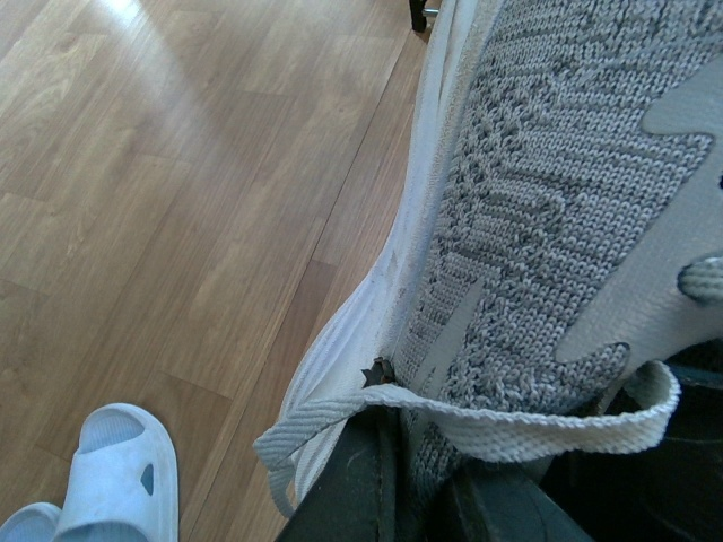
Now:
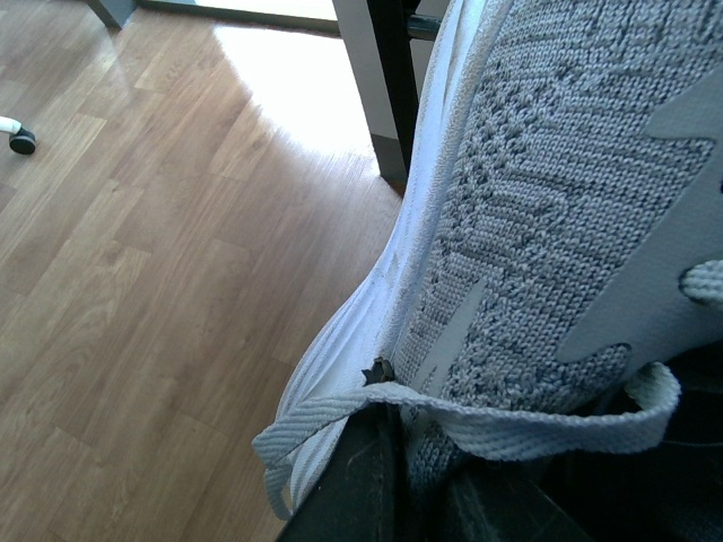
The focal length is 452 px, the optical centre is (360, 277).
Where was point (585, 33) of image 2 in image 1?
moved
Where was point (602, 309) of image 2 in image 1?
moved
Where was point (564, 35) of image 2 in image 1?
moved
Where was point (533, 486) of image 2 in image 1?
on the gripper
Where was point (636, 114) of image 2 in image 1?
moved
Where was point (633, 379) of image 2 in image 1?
on the gripper
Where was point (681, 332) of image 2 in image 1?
on the gripper
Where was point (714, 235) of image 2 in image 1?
moved
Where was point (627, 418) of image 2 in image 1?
on the gripper
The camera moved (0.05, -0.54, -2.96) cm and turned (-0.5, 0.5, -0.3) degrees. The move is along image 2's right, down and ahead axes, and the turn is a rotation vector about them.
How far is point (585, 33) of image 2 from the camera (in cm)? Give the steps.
Same point in image 1: it moved, so can't triangulate
Estimated depth: about 7.4 cm
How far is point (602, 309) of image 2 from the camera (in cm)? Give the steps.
Same point in image 1: it moved, so can't triangulate
Estimated depth: about 6.5 cm
